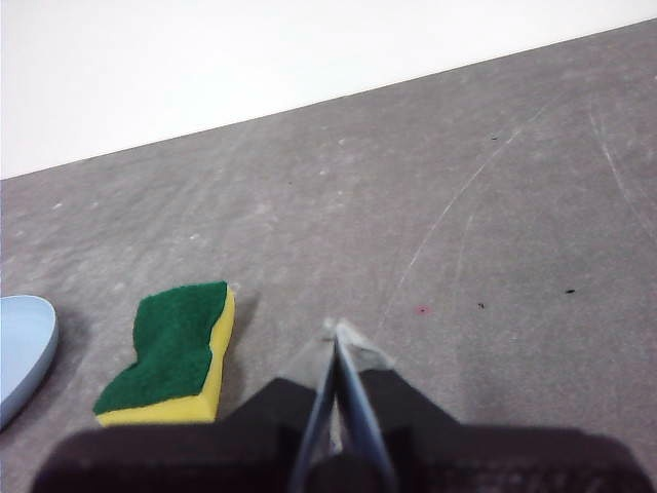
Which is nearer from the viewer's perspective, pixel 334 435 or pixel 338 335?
pixel 338 335

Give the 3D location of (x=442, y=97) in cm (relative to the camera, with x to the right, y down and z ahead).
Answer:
(14.6, -20.3, 63.7)

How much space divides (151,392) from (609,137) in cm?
43.3

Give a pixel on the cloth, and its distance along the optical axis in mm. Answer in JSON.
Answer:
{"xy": [172, 354], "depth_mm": 283}

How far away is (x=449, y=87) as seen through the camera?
2.178ft

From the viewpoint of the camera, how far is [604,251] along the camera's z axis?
0.309 metres

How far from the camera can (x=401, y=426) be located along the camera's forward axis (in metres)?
0.073

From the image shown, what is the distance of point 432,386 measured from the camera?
0.845ft

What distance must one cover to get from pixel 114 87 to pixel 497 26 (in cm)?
62.9

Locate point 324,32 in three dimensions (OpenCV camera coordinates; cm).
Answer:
(-1.8, -33.0, 72.0)

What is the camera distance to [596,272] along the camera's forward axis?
0.295 m

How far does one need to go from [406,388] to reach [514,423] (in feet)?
0.542

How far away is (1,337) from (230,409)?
0.262 metres

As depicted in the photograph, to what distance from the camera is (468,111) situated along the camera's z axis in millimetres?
570

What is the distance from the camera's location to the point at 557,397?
233mm

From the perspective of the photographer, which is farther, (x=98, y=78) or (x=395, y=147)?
(x=98, y=78)

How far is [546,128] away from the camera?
475 mm

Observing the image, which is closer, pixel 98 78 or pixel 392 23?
pixel 392 23
